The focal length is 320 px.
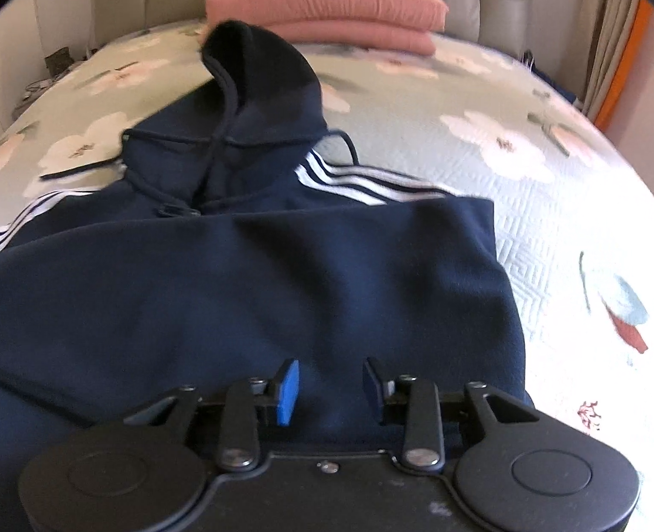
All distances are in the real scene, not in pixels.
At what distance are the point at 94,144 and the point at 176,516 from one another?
0.47 metres

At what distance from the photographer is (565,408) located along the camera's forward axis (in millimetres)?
171

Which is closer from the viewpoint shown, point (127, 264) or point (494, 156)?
point (127, 264)

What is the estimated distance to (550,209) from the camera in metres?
0.32

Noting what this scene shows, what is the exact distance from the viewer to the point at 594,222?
32.7 cm

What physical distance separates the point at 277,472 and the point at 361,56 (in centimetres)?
74.6

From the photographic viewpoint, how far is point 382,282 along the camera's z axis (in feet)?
0.70

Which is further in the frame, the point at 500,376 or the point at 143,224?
the point at 143,224

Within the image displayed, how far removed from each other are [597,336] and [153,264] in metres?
0.39

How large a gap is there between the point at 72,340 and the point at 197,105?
289 millimetres

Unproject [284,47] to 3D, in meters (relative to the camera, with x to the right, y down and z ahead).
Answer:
(-0.060, -0.305, 0.362)

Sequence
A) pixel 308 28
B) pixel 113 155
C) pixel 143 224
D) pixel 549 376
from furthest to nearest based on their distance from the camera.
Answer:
pixel 308 28 → pixel 113 155 → pixel 143 224 → pixel 549 376

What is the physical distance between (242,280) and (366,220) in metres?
0.10

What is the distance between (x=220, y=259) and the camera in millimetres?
216

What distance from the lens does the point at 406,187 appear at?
0.927 feet

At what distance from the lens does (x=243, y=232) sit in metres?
0.23

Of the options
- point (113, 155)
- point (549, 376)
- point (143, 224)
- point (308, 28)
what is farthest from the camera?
point (308, 28)

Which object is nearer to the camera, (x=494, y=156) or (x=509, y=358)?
(x=509, y=358)

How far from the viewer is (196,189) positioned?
0.25 m

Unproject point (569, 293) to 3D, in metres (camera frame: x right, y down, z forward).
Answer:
(0.236, 0.023, 0.242)

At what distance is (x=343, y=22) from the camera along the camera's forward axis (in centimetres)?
59.3

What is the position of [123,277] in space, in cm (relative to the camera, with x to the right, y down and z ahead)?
(-14.8, 0.6, 19.6)

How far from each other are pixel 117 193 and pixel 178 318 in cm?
14.4
